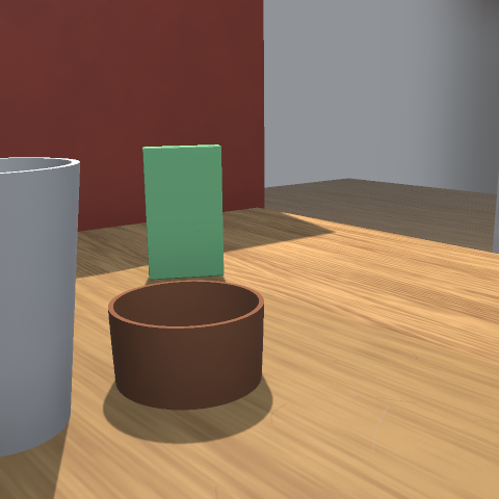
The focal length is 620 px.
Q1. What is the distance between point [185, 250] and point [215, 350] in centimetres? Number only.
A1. 20.8

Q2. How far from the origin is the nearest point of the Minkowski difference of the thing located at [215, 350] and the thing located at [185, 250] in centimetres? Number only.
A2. 13.7

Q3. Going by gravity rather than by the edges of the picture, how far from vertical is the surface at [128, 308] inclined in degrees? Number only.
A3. 2

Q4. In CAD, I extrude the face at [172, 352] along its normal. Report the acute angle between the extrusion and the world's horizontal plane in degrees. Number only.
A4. 2

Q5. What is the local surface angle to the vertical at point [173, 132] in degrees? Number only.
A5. 0

